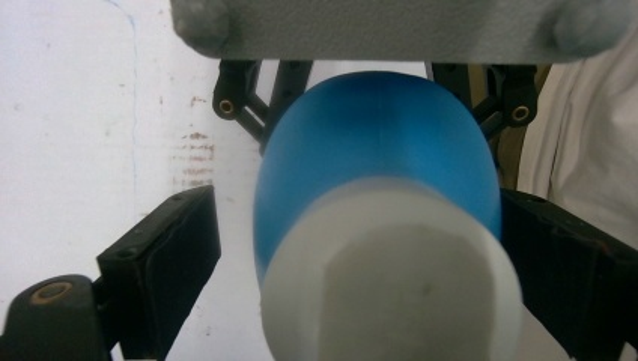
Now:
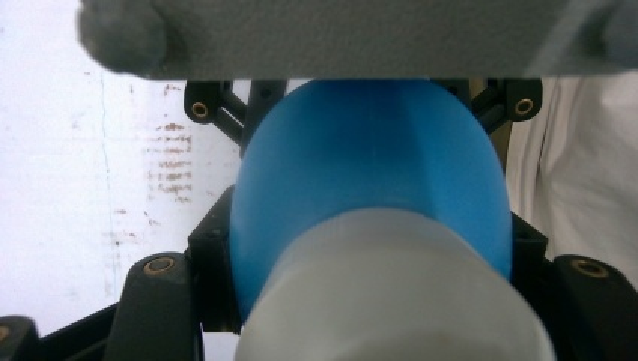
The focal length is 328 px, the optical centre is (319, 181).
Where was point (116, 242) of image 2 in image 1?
hidden
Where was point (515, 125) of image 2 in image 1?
[525, 141]
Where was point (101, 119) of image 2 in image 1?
[132, 127]
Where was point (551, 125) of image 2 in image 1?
[562, 143]
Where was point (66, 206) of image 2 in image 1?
[95, 208]
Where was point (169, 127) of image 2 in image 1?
[194, 136]
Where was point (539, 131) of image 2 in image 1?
[550, 148]
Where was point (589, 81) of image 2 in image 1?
[599, 100]
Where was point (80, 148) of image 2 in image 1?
[111, 154]
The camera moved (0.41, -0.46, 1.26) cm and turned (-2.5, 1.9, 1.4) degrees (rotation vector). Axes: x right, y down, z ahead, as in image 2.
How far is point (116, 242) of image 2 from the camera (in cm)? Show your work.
Match in image 1: hidden, so can't triangulate
Depth by eye ~ 31.0 cm
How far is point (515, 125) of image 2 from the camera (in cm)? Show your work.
Match in image 1: (525, 141)
Lens distortion: small
Without the rotation = (525, 141) rotated by (2.5, -1.9, -1.4) degrees = (510, 122)
Parallax in x = 510 - 515 = -5 px, too small to triangulate
Depth by eye ~ 37.0 cm
